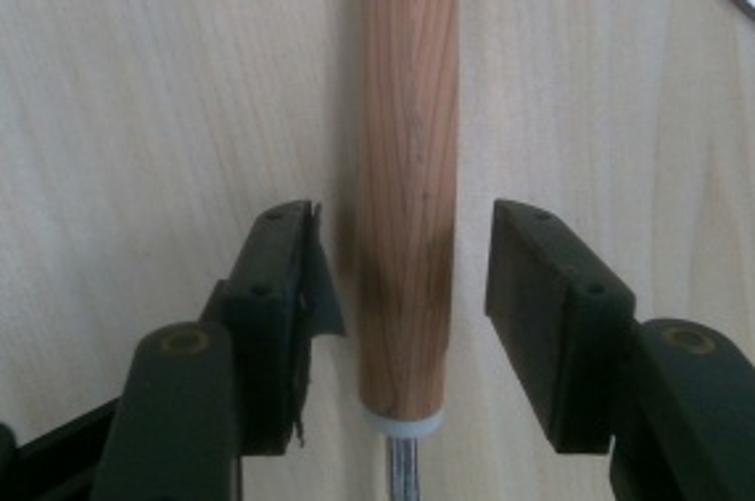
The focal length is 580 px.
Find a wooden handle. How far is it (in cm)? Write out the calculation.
Location: (405, 141)
Edge pixels: (363, 154), (455, 158)
Size in pixels = √((455 − 363)² + (158 − 154)²) = 92 px
Physical size ≈ 1.5 cm
Depth = focal length × physical size ÷ size in pixels = 580 × 1.5 ÷ 92 = 9.5 cm
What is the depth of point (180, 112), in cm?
11.7
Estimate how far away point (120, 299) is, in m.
0.13
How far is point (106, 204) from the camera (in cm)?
12.0
